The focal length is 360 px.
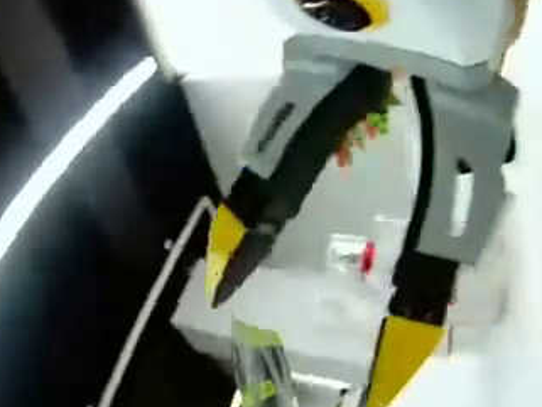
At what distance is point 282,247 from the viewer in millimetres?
4023

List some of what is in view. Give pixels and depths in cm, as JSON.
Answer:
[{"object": "red cap", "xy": [365, 255], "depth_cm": 34.7}]

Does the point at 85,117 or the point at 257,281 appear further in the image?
the point at 257,281

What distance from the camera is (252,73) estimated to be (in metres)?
2.587

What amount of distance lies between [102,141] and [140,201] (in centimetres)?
65.7

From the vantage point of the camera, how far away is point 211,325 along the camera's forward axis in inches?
117.29

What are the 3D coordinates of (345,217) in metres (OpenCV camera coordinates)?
(0.704, 0.117, 3.350)

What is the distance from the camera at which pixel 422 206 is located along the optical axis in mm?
122

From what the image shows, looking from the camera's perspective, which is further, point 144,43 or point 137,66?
point 144,43

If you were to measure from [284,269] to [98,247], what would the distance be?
7.960ft

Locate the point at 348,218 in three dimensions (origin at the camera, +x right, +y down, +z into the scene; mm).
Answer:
(737, 132, 3352)

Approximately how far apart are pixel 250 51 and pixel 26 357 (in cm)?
263.6

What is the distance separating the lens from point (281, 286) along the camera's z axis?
3.119 metres

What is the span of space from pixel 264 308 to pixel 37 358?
190.2 cm

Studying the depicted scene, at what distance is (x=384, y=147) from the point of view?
105.81 inches

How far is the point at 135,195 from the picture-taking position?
2793 mm

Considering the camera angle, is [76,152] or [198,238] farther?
[198,238]

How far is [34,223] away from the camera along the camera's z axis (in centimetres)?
192.5
